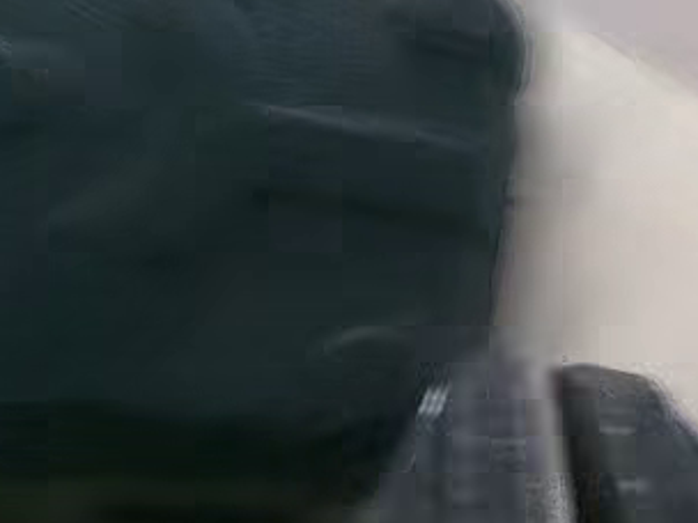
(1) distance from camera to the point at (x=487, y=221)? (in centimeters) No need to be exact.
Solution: approx. 18 cm
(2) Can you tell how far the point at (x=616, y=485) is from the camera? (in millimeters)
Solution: approx. 74 mm
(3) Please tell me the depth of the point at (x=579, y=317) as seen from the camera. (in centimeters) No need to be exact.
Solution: approx. 20 cm
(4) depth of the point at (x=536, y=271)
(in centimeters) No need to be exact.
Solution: approx. 21 cm
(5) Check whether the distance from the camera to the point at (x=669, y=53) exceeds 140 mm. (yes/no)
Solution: yes
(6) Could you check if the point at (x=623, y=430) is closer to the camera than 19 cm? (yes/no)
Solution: yes
